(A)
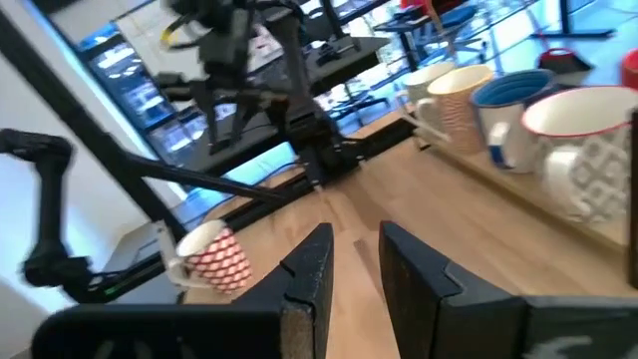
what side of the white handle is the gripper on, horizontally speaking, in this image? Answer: left
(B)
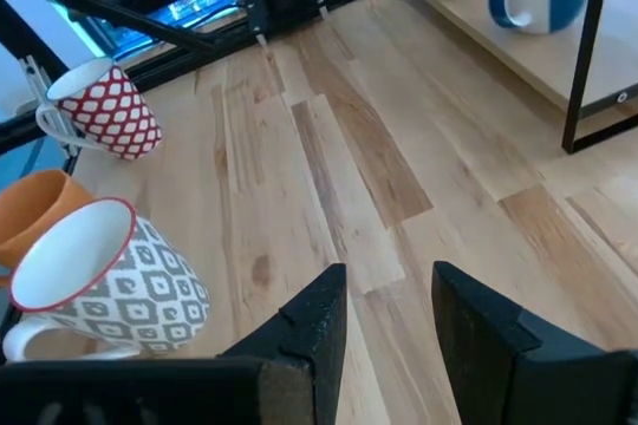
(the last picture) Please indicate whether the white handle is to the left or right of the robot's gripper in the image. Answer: left
